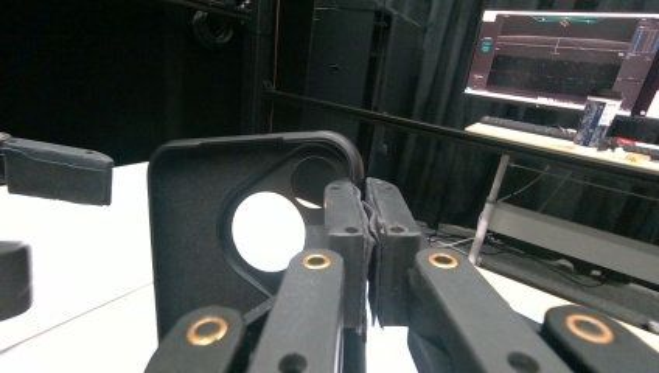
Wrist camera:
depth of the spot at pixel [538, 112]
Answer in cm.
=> The spot at pixel [538, 112] sits about 151.0 centimetres away.
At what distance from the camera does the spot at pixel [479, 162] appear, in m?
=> Somewhere near 2.002 metres.
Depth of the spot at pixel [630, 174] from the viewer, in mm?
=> It's about 848 millimetres away.
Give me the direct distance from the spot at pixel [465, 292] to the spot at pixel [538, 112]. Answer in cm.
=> Somewhere around 175.2 centimetres.
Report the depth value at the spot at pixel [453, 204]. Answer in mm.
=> Somewhere near 2143 millimetres.
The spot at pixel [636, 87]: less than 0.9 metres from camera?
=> No
